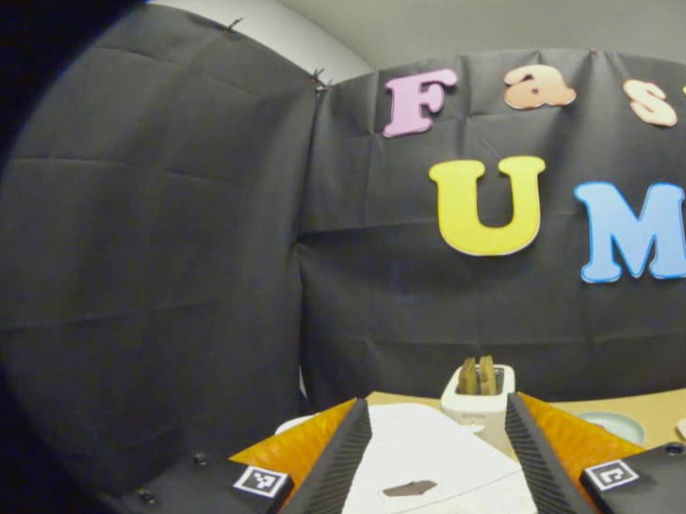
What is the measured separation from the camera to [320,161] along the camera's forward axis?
3.909 ft

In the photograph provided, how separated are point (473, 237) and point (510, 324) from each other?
30.1cm

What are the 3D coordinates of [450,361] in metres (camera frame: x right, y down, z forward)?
(0.300, 0.346, 0.782)

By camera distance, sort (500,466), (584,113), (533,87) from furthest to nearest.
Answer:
(533,87) → (584,113) → (500,466)

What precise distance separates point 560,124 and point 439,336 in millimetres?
863

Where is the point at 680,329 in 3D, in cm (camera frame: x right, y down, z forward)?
(89.9, 22.2, 39.8)

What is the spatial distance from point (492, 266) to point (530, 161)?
0.390 m

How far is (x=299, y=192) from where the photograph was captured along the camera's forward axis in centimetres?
115.3

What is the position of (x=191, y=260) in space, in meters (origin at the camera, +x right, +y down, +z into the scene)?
(-0.438, 0.004, 0.784)

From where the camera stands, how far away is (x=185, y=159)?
0.772 m

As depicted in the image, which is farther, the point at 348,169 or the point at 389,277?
the point at 348,169

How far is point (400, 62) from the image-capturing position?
2.503 metres

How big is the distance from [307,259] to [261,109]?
0.684 metres

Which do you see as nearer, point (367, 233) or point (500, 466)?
point (500, 466)

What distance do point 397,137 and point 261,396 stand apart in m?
1.107

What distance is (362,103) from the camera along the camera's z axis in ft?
3.752

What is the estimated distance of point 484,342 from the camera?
738 millimetres

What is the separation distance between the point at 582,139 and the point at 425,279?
0.719 metres

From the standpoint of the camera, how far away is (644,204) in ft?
1.683

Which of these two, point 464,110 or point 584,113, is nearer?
point 584,113

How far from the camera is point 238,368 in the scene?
0.833 metres

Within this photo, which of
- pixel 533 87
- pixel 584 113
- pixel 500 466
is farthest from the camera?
pixel 533 87

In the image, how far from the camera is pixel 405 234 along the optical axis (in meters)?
0.918
